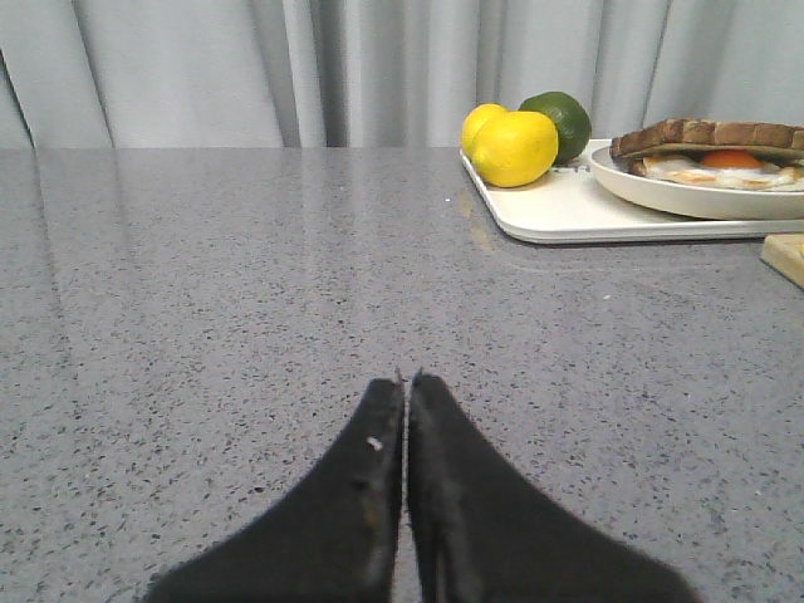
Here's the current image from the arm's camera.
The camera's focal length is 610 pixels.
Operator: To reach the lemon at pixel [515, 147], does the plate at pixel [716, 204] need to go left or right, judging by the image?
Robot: left
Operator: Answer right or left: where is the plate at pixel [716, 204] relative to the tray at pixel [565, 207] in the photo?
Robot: right
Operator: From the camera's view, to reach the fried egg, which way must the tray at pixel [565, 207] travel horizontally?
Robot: right
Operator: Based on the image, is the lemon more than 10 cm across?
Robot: no
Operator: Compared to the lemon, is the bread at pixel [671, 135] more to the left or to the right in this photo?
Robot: right
